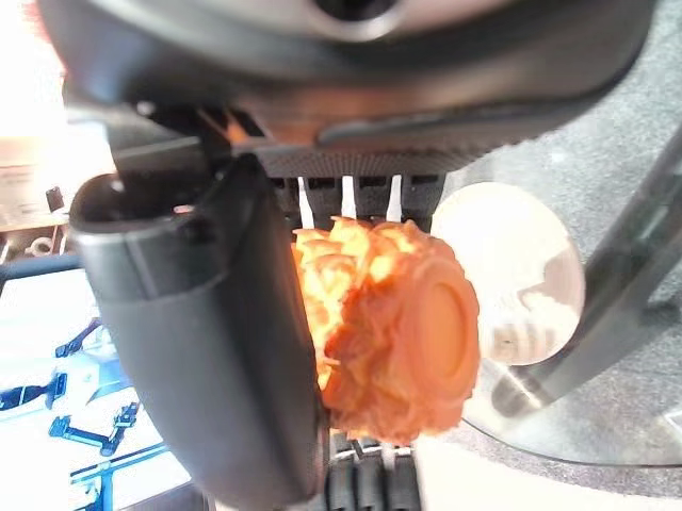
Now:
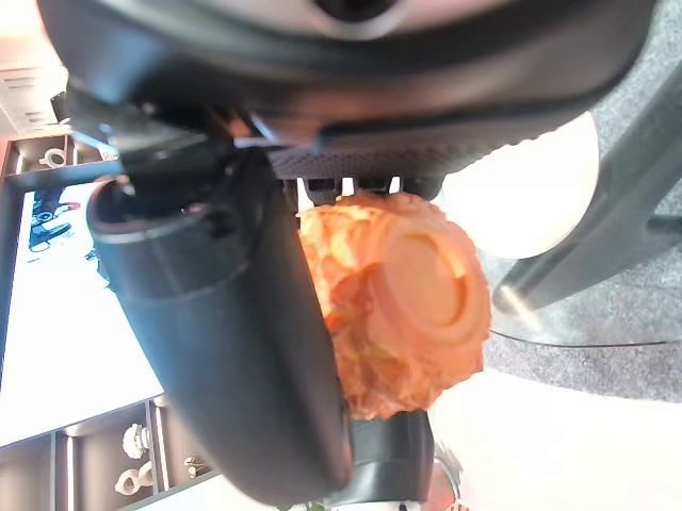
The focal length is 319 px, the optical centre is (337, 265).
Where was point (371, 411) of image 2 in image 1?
moved
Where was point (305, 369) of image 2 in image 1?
moved
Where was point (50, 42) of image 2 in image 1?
on the gripper
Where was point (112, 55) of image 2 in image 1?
on the gripper
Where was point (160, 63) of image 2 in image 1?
on the gripper
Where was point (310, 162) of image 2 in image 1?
on the gripper
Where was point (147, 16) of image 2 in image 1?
on the gripper
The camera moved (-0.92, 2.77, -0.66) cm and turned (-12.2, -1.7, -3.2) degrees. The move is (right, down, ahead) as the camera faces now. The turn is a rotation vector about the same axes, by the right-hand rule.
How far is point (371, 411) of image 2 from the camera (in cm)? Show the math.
Match in image 1: it moved, so can't triangulate
Estimated depth: about 10.4 cm
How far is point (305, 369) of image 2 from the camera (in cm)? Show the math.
Match in image 1: it moved, so can't triangulate
Estimated depth: about 7.2 cm
